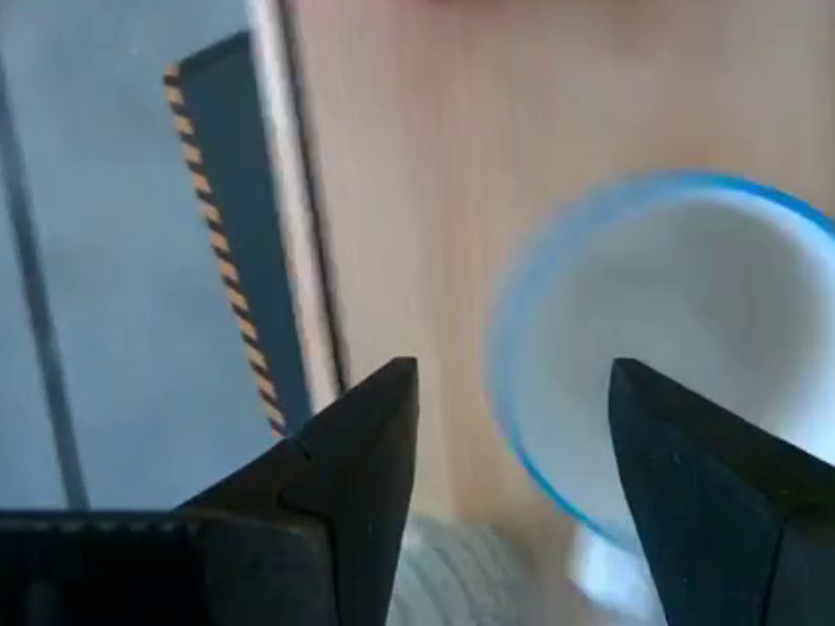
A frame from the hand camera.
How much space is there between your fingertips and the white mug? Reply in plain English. 14.3 cm.
